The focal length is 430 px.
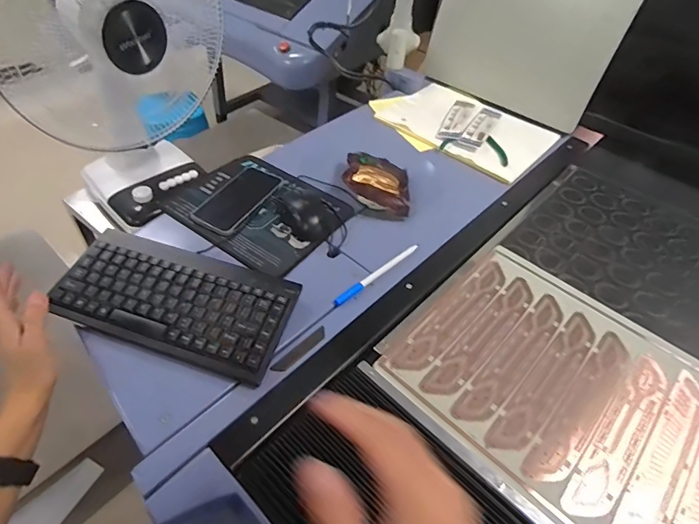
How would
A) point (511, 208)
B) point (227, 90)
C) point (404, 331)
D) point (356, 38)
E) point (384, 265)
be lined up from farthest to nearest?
1. point (227, 90)
2. point (356, 38)
3. point (511, 208)
4. point (384, 265)
5. point (404, 331)

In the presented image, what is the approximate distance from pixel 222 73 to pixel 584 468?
7.827 feet

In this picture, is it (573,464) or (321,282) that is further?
(321,282)

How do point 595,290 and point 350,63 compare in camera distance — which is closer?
point 595,290

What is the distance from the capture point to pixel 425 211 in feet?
2.33

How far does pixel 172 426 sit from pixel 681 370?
0.60 metres

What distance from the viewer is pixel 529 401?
0.51 m

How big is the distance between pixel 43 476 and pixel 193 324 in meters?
0.40

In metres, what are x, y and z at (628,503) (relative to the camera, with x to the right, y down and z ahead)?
(0.270, 0.236, 0.450)

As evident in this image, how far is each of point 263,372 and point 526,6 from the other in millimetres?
909

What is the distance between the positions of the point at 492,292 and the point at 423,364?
165mm

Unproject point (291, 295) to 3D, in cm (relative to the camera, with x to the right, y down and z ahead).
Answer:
(-7.4, 4.2, 53.7)

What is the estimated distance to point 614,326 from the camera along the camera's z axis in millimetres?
599

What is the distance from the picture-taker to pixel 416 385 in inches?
19.92

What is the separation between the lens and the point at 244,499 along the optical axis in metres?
0.40

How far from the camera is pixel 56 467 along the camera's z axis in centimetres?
62.4

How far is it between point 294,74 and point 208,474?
4.731 feet

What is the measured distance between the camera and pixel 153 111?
3.049 feet

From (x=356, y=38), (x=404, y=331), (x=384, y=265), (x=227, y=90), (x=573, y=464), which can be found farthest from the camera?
(x=227, y=90)

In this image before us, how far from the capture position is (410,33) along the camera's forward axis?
3.225 feet

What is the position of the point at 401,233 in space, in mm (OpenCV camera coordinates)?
(78, -44, 676)

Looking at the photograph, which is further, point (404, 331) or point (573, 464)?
point (404, 331)

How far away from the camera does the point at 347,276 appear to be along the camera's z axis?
23.59 inches
